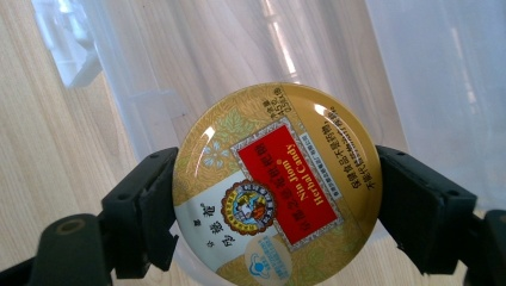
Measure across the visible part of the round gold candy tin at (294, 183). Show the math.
Real span ≈ 6.6 cm
Opposite edges: (173, 183), (381, 183)
Span in pixels = 381 − 173 = 208 px
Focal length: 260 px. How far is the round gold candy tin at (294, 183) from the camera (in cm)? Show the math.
Depth = focal length × real span / span in pixels = 260 × 6.6 / 208 = 8.2 cm
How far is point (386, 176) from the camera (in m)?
0.08
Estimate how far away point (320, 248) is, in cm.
8.3
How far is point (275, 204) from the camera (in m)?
0.08
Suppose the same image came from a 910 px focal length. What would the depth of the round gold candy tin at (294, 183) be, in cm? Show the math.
Depth = focal length × real span / span in pixels = 910 × 6.6 / 208 = 28.9 cm
